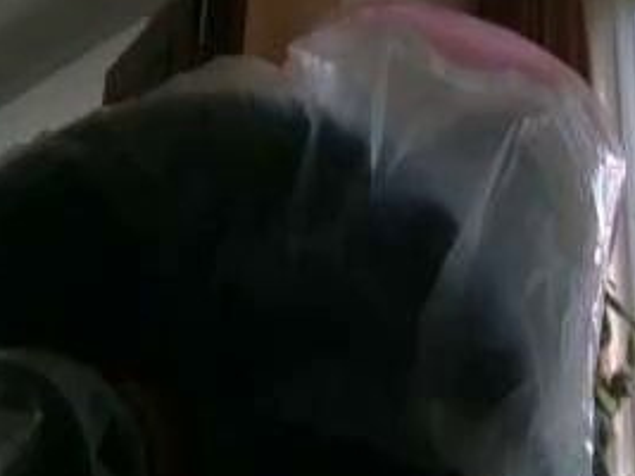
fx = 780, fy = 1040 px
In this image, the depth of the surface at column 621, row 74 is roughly 289 centimeters.
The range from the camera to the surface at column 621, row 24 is 293 centimeters.
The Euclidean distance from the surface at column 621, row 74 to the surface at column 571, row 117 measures 293 centimeters.
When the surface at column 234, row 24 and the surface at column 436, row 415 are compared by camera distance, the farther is the surface at column 234, row 24.
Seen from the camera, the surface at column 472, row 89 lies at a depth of 22 centimeters.
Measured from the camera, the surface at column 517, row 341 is 21 centimeters away.
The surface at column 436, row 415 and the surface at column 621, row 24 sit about 305 centimeters from each other.
